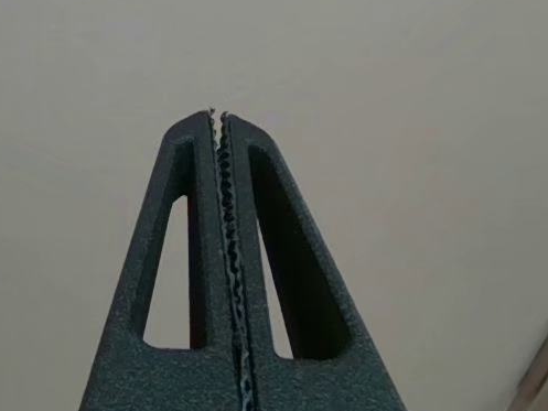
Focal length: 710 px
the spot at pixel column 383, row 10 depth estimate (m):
0.49
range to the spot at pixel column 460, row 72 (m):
0.53
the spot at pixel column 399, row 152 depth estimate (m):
0.57
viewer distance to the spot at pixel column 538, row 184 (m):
0.60
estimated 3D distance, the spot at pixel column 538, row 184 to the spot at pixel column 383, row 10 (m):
0.20
